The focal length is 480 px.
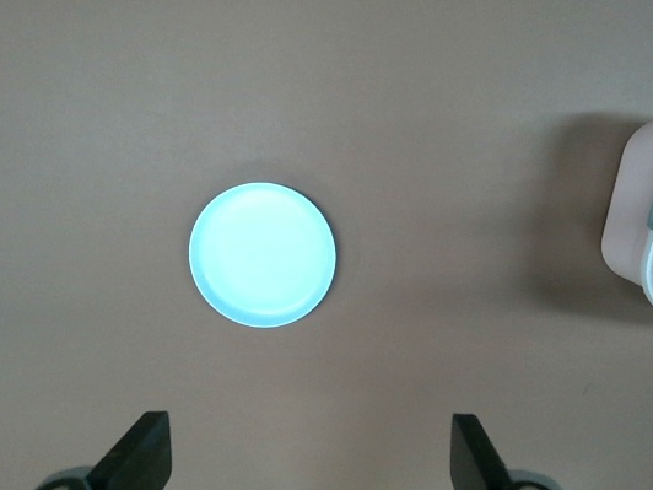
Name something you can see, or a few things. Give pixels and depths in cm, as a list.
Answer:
- light blue plate [263,256]: 62.0 cm

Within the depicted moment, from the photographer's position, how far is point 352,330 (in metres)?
0.633

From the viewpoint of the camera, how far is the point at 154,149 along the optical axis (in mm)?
610

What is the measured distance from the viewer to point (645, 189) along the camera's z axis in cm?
49.7

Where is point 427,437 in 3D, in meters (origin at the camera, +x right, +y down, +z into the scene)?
(0.142, 0.270, 0.651)

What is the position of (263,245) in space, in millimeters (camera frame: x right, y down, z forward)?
(-81, 1, 618)

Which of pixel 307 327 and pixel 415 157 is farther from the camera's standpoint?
pixel 307 327

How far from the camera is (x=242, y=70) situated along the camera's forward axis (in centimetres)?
59.0

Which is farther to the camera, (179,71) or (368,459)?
(368,459)

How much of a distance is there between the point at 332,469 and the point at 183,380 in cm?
24.5

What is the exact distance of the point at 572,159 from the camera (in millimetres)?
586

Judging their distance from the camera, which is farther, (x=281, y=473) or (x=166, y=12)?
(x=281, y=473)

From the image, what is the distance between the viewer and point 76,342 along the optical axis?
0.654 metres

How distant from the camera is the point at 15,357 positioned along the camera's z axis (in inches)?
26.05

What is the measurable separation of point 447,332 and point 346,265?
16.2 centimetres

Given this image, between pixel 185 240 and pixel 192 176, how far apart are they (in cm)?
8.3

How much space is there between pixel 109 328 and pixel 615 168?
692 mm

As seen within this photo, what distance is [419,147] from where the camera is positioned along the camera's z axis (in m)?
0.593
